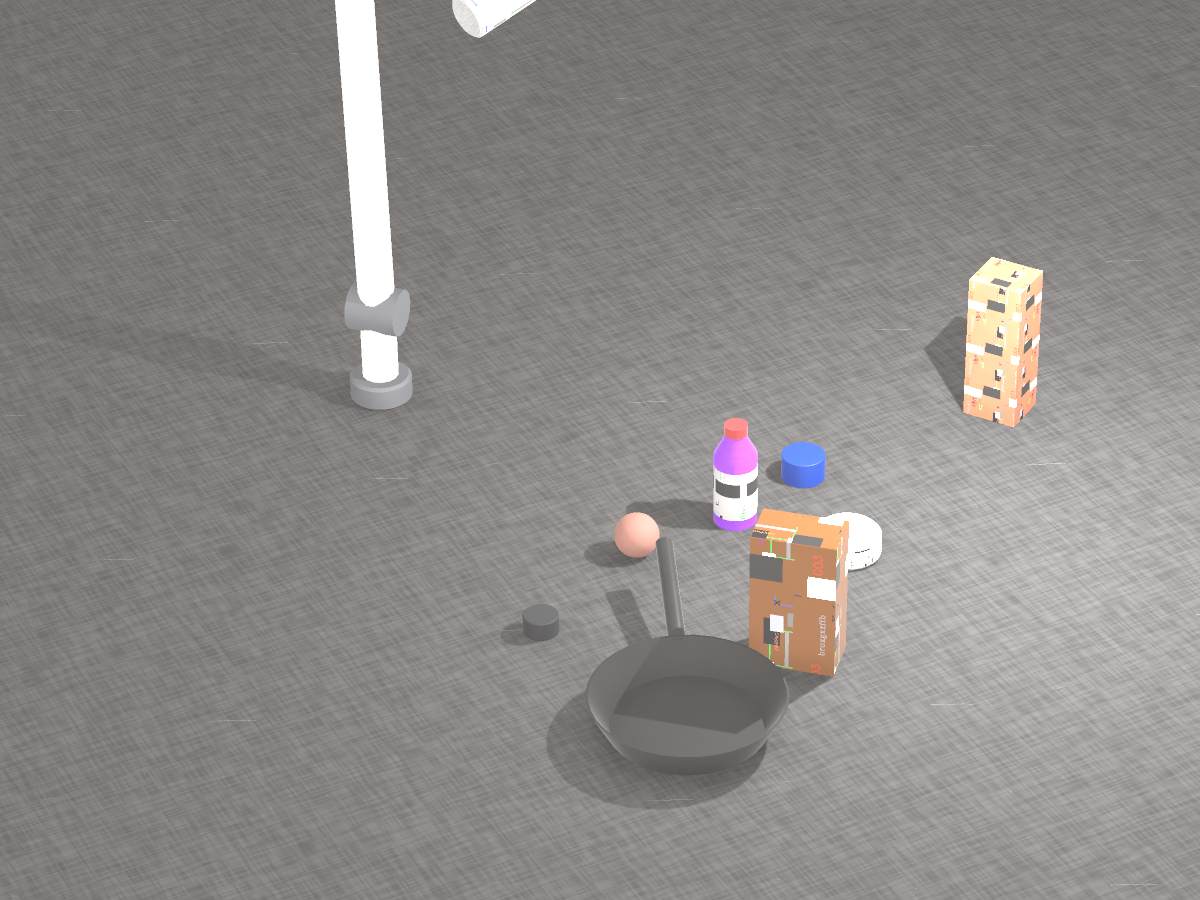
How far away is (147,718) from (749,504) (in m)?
0.823

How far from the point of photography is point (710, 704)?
4.704 m

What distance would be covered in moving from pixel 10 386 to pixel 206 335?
282 millimetres

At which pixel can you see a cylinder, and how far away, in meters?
(803, 465), 5.076 meters

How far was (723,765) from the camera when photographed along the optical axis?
4.591 metres

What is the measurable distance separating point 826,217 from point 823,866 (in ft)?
4.795

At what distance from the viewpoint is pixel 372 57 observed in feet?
16.328

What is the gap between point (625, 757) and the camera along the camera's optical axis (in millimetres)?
4626

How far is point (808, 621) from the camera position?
4720 millimetres

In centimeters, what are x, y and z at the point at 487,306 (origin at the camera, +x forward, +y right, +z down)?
(548.1, -15.6, -19.8)

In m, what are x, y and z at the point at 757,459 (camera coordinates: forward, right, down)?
(4.983, 0.198, 0.012)

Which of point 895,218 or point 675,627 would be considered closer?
point 675,627

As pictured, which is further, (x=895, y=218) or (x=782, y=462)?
(x=895, y=218)

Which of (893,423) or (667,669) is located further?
(893,423)

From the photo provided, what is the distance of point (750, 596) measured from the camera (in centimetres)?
472.4

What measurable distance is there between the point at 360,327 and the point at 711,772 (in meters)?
0.925

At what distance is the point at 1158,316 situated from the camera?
17.841 feet

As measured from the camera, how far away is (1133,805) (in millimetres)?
4541
